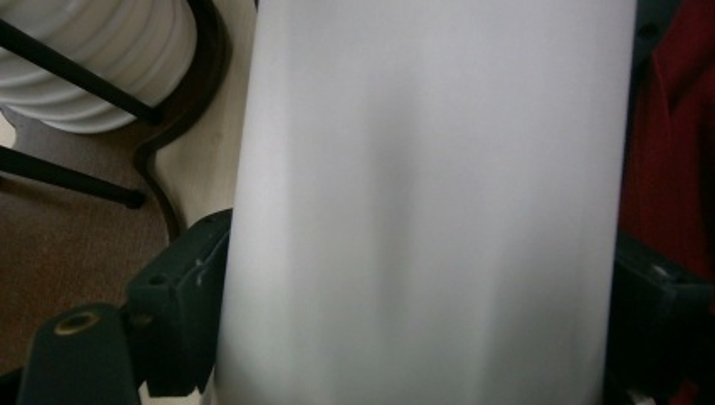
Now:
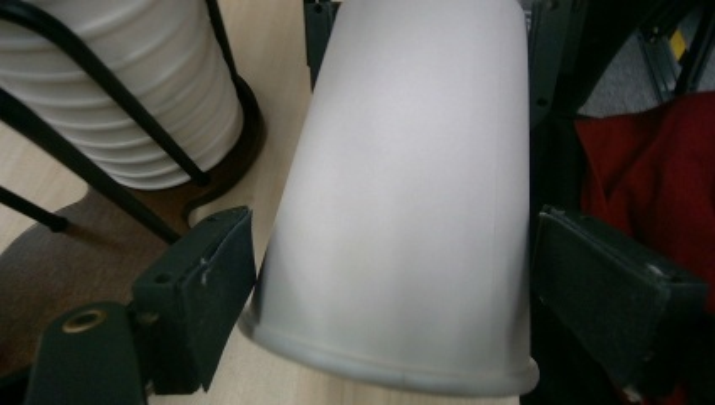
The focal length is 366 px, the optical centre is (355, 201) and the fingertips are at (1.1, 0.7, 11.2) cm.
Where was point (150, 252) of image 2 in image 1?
[104, 211]
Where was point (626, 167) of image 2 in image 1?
[703, 68]
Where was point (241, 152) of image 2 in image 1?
[200, 76]
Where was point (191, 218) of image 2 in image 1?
[150, 167]
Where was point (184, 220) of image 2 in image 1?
[141, 170]
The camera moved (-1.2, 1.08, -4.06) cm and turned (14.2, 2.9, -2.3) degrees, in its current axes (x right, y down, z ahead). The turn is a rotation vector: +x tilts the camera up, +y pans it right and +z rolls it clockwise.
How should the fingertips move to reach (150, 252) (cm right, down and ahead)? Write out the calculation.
In image 1: (104, 211)
Lens distortion: small
Without the rotation = (104, 211) rotated by (-14.2, -2.9, 2.3) degrees = (64, 295)
Shift in x = 64 - 150 = -86 px
Pixels from centre = 64 - 355 = -291 px
Depth = (focal length * move right - pixels from centre * move ahead) / shift = (366 * (-1.2) - (-291) * (-4.06)) / (-86) = (-439.2 - 1181.46) / (-86) = -1620.66 / (-86) = 18.8 cm
Right of the camera = (x - centre x) * depth / focal length = (150 - 355) * 18.8 / 366 = -10.5 cm
Down from the camera = (y - centre y) * depth / focal length = (252 - 201) * 18.8 / 366 = 2.6 cm
Offset = (right, down, depth) - fingertips = (-10.5, 2.6, 18.8) - (1.1, 0.7, 11.2) = (-11.6, 1.9, 7.6) cm
Between the fingers? no
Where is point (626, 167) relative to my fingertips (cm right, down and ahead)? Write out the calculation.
In image 1: (703, 68)
Lens distortion: small
Without the rotation = (703, 68) rotated by (-14.2, -2.9, 2.3) degrees = (656, 180)
Shift in x = 656 - 626 = 30 px
Pixels from centre = 656 - 355 = 301 px
Depth = (focal length * move right - pixels from centre * move ahead) / shift = (366 * (-1.2) - 301 * (-4.06)) / 30 = (-439.2 - (-1222.06)) / 30 = 782.86 / 30 = 26.1 cm
Right of the camera = (x - centre x) * depth / focal length = (626 - 355) * 26.1 / 366 = 19.3 cm
Down from the camera = (y - centre y) * depth / focal length = (167 - 201) * 26.1 / 366 = -2.4 cm
Offset = (right, down, depth) - fingertips = (19.3, -2.4, 26.1) - (1.1, 0.7, 11.2) = (18.2, -3.1, 14.9) cm
Between the fingers? no
